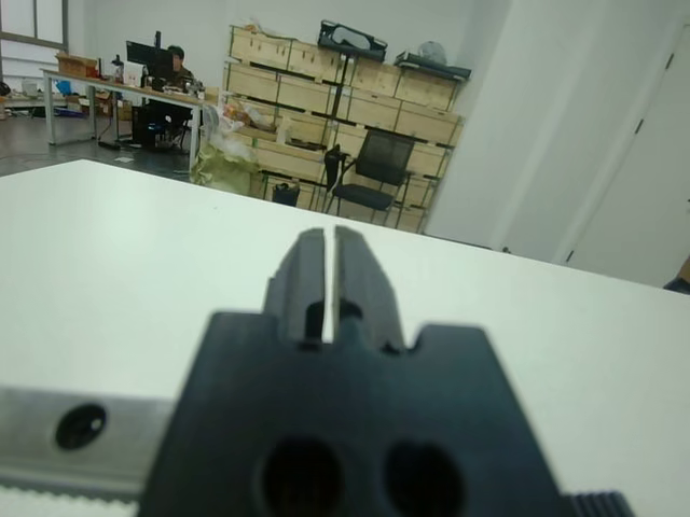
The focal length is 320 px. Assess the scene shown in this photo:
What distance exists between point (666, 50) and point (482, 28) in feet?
3.927

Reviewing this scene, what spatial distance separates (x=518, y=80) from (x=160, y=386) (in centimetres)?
275.8

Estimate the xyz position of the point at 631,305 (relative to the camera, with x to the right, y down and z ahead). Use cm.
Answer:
(50.3, 7.5, 51.6)

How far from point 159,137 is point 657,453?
12.755 feet

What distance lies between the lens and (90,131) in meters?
3.279

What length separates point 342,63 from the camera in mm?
2473

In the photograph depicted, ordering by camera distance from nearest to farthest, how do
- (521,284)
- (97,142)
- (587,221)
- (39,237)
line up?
(39,237) → (521,284) → (587,221) → (97,142)

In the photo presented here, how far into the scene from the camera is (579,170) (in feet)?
7.563

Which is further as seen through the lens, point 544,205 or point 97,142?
point 97,142

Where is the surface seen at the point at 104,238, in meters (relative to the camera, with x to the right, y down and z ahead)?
(-0.251, -0.024, 0.358)

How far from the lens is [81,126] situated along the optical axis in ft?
11.067

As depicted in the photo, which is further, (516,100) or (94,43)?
(94,43)

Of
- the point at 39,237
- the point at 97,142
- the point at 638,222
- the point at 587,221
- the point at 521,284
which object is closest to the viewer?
the point at 39,237

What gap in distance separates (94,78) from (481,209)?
11.345ft

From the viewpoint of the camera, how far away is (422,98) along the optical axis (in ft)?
8.408

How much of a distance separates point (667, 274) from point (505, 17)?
1.849 metres

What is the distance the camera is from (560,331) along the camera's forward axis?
1.293ft

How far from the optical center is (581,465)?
22.4 cm

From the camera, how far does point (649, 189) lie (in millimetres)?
1932

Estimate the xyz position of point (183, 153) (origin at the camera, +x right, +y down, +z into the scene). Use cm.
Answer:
(-150.1, -112.5, 335.2)

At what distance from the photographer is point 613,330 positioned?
1.393ft

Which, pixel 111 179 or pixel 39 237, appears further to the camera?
pixel 111 179

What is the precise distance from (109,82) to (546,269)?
3.364 m
